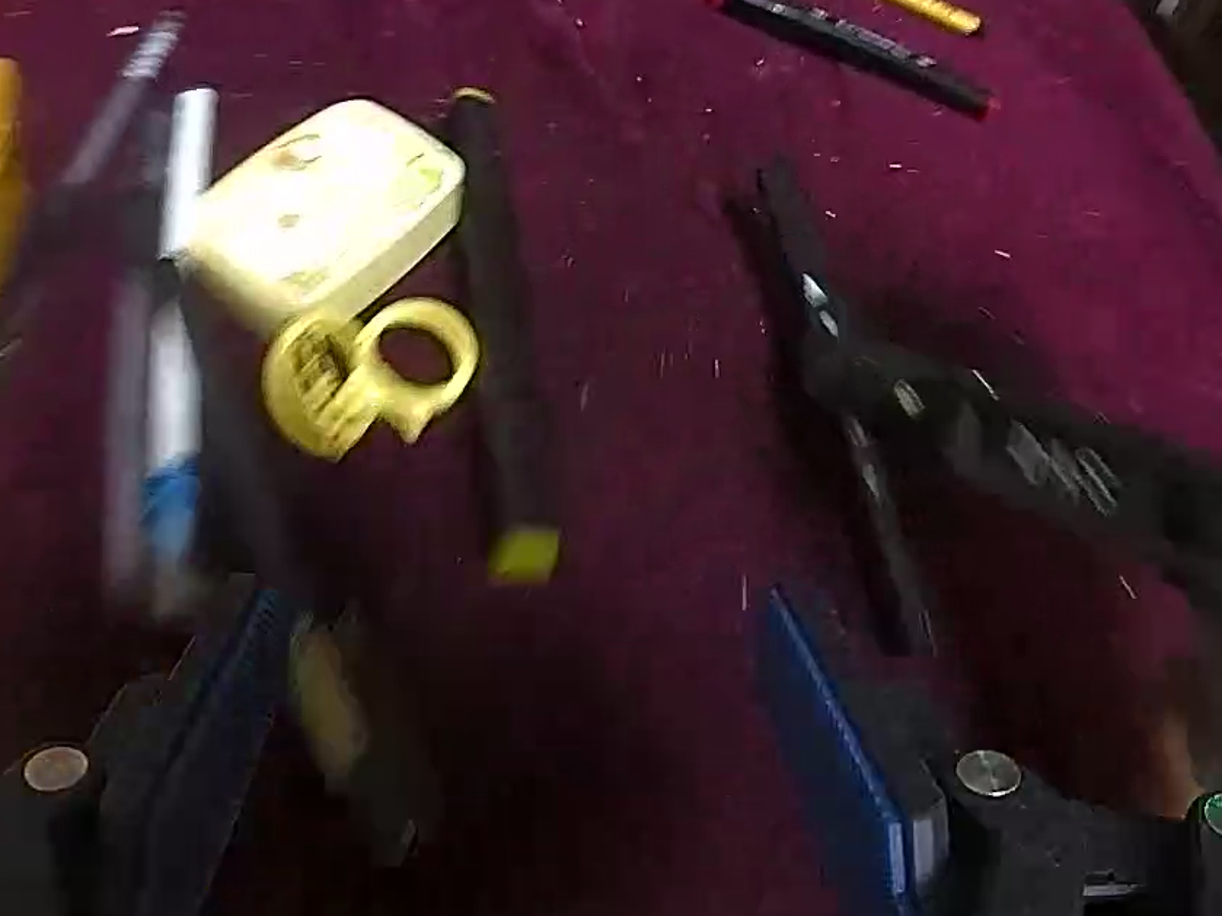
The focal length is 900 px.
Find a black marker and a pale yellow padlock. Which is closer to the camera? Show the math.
Black marker: at (797, 25), depth ≈ 35.0 cm
Pale yellow padlock: at (328, 380), depth ≈ 19.8 cm
Compare the depths: 19.8 < 35.0
Closer to the camera: pale yellow padlock
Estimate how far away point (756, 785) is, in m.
0.177
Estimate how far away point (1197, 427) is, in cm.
29.2
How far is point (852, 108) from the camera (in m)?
0.340
